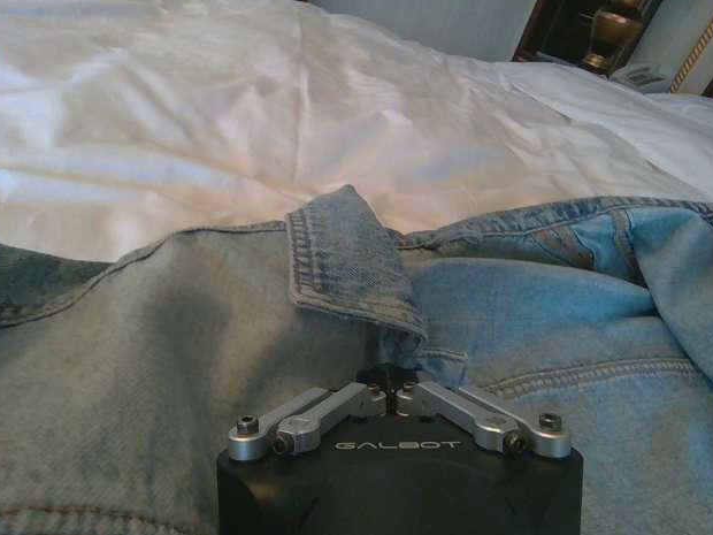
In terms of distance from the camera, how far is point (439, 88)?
883 millimetres

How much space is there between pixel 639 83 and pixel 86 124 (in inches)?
84.11

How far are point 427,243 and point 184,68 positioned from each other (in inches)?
14.66

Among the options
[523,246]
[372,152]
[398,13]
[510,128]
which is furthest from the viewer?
[398,13]

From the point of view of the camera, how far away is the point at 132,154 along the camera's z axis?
1.111 feet

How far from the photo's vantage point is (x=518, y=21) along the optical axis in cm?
321.1

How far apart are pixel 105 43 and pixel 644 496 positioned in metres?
0.65

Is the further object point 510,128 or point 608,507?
point 510,128

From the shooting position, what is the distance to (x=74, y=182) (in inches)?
11.59

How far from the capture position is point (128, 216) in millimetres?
285

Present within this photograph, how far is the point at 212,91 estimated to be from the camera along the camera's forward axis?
47.0cm

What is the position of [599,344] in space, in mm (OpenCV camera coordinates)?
(165, 52, 304)

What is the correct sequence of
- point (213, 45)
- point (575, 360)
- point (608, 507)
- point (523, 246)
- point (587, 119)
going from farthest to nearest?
1. point (587, 119)
2. point (213, 45)
3. point (523, 246)
4. point (575, 360)
5. point (608, 507)

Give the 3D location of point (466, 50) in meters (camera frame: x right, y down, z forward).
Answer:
(0.789, -1.563, 3.256)

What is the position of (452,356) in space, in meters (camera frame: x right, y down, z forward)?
(0.054, 0.050, 0.256)

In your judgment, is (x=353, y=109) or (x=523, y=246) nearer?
(x=523, y=246)

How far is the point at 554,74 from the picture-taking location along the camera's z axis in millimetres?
1193

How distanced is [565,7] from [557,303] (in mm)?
3492

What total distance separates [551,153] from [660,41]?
2.02 metres

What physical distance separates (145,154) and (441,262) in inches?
9.49

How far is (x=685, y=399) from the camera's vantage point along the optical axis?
0.28 m

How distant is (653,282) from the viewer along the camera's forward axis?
0.33 meters

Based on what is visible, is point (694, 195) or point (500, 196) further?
point (694, 195)
